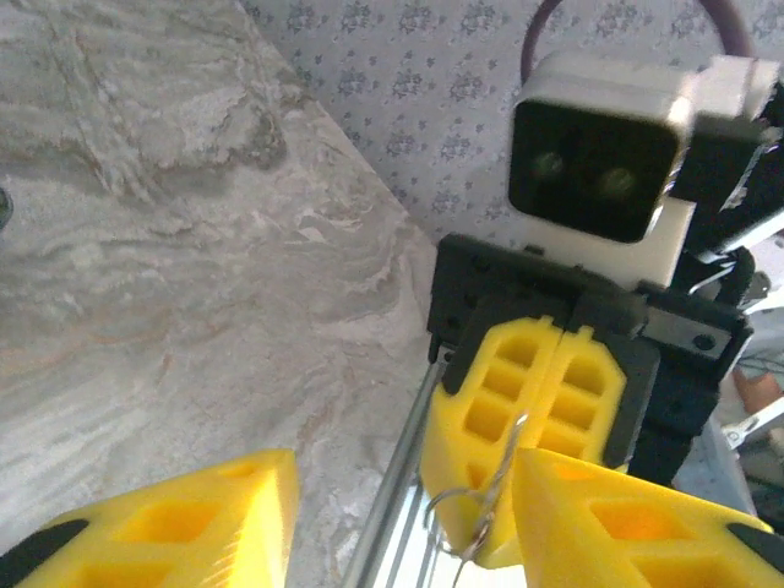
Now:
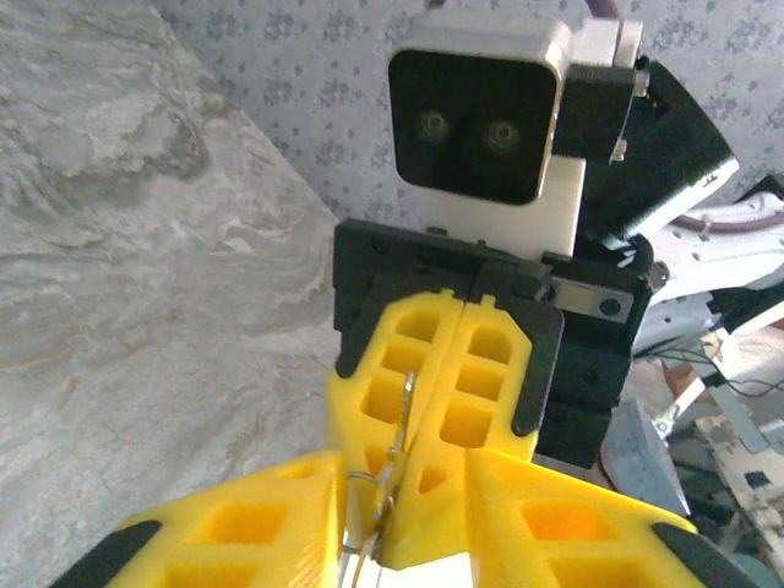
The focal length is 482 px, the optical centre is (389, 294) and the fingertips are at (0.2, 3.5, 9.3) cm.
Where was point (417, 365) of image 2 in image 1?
[516, 388]
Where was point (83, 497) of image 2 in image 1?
[175, 465]
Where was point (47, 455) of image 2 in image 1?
[145, 424]
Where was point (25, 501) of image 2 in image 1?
[128, 464]
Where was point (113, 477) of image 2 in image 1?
[200, 448]
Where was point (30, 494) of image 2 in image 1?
[132, 458]
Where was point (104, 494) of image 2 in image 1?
[192, 463]
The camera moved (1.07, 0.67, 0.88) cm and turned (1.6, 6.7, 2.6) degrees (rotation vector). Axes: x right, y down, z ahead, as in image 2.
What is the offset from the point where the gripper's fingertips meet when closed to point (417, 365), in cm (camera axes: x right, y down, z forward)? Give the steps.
In image 1: (516, 388)
Lens distortion: small
With the camera's turn undone = (516, 388) rotated by (-1.6, -6.7, -2.6) degrees = (462, 395)
Parallax in x = 462 - 417 = 45 px
Pixels from centre = 462 - 389 = 73 px
Depth = (focal length * move right - pixels from centre * move ahead) / parallax = (482 * 1.07 - 73 * 0.88) / 45 = (515.74 - 64.24) / 45 = 451.5 / 45 = 10.0 cm
Right of the camera = (x - centre x) * depth / focal length = (417 - 389) * 10.0 / 482 = 0.6 cm
Down from the camera = (y - centre y) * depth / focal length = (365 - 294) * 10.0 / 482 = 1.5 cm
From the fingertips = (right, down, depth) - fingertips = (0.6, 1.5, 10.0) - (0.2, 3.5, 9.3) = (0.4, -2.0, 0.7) cm
Between the fingers? maybe
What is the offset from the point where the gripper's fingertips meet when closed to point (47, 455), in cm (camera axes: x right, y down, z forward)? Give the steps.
In image 1: (145, 424)
Lens distortion: small, but there's too little parallax to triangulate reliably
Depth by eye: about 26.8 cm
Right of the camera: about -19.3 cm
Down from the camera: about 9.1 cm
From the fingertips = (right, down, depth) - fingertips = (-19.3, 9.1, 26.8) - (0.2, 3.5, 9.3) = (-19.5, 5.6, 17.5) cm
Between the fingers? no
